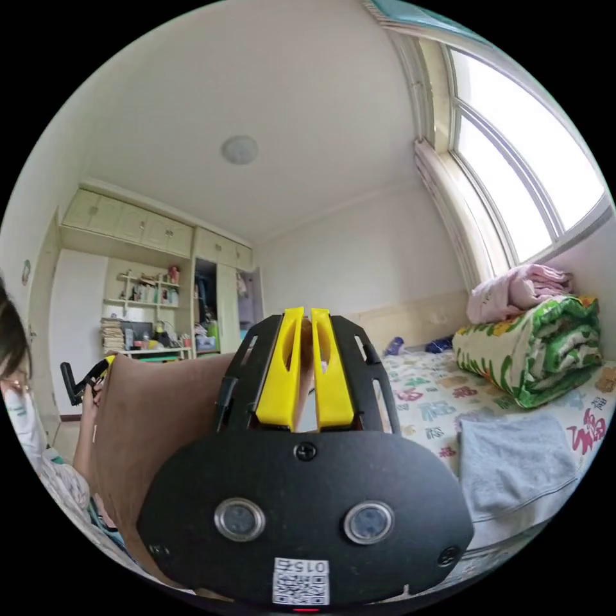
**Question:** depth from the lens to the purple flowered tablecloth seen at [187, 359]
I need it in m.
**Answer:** There isn't a purple flowered tablecloth in this view.

